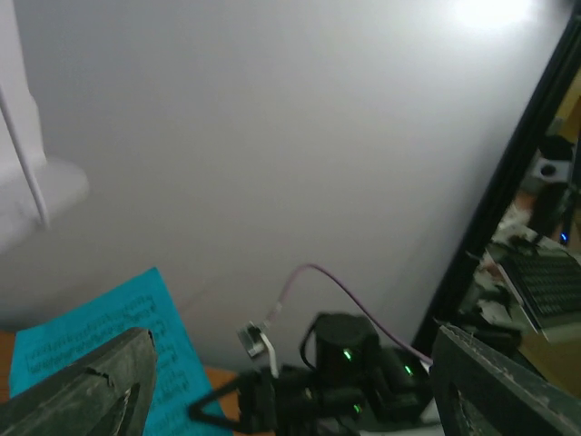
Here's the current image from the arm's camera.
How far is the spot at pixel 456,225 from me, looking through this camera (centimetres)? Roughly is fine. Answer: 71
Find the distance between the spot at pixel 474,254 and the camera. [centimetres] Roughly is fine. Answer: 70
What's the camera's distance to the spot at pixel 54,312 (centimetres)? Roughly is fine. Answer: 74
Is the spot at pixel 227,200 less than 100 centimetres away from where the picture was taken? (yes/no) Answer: yes
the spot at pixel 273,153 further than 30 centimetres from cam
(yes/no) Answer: yes
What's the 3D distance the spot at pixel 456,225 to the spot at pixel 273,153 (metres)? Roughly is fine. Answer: 0.39
